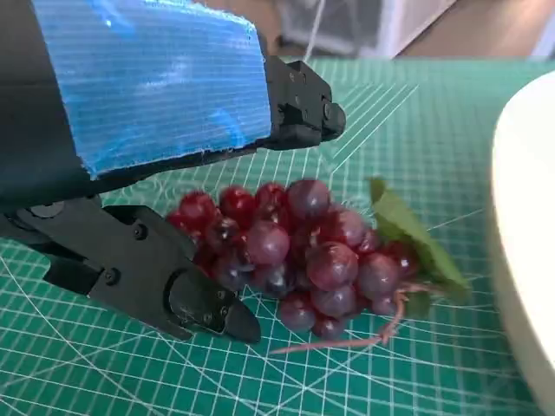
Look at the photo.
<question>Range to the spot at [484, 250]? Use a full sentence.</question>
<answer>In camera coordinates, the spot at [484, 250] has a depth of 7.3 in.</answer>
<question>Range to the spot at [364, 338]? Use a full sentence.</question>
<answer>In camera coordinates, the spot at [364, 338] has a depth of 6.4 in.</answer>
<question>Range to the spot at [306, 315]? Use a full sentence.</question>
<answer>In camera coordinates, the spot at [306, 315] has a depth of 5.6 in.</answer>
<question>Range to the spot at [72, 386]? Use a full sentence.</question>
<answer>In camera coordinates, the spot at [72, 386] has a depth of 6.3 in.</answer>
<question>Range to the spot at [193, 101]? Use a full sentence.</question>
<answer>In camera coordinates, the spot at [193, 101] has a depth of 2.5 in.</answer>
